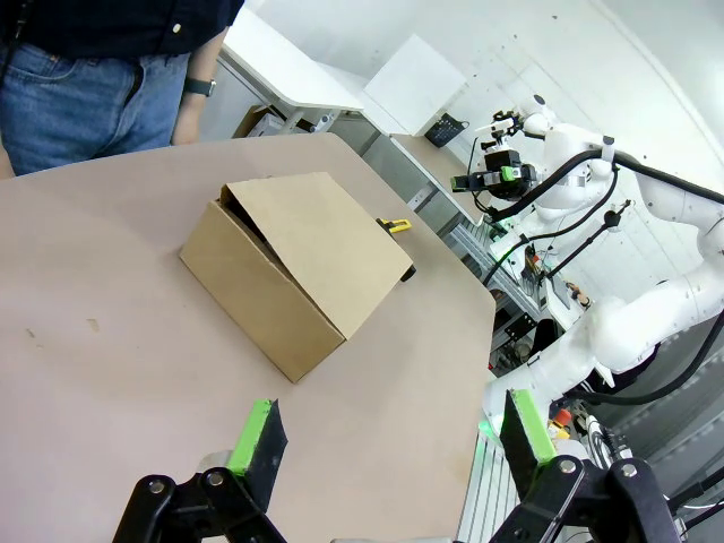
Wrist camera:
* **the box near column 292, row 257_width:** 7.6 inches
